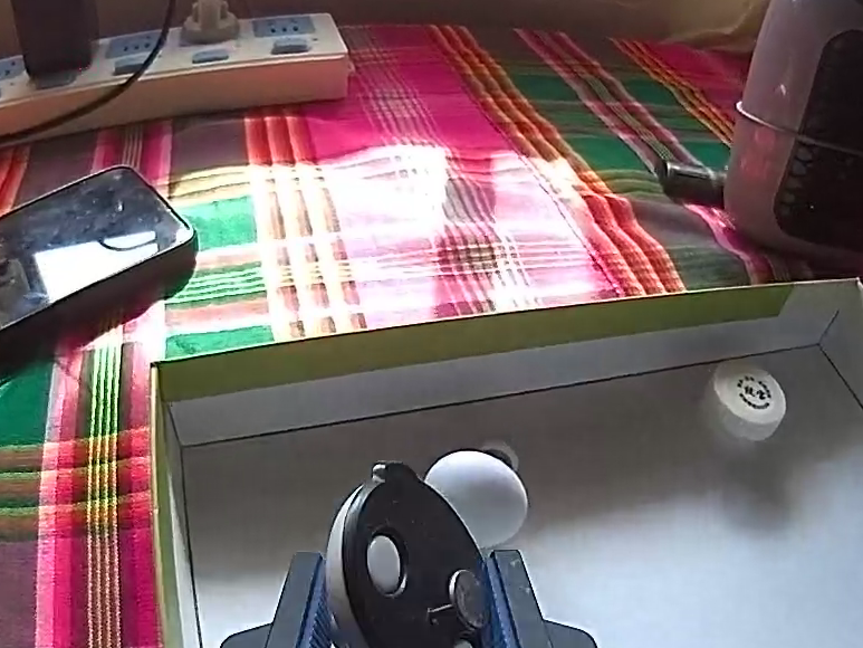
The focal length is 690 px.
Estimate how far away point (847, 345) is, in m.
0.22
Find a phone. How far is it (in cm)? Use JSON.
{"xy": [102, 245], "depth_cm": 22.9}
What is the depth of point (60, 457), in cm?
18.3
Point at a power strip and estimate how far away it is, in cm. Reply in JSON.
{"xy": [281, 58], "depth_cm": 31.2}
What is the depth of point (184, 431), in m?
0.18
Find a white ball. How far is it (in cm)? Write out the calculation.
Position in the image: (480, 487)
Opposite edges: (450, 454), (516, 532)
Apparent size = sqrt((516 - 450)**2 + (532 - 454)**2) = 102 px
Real size ~ 2.6 cm
Distance = focal length * real size / apparent size = 690 * 2.6 / 102 = 17.6 cm
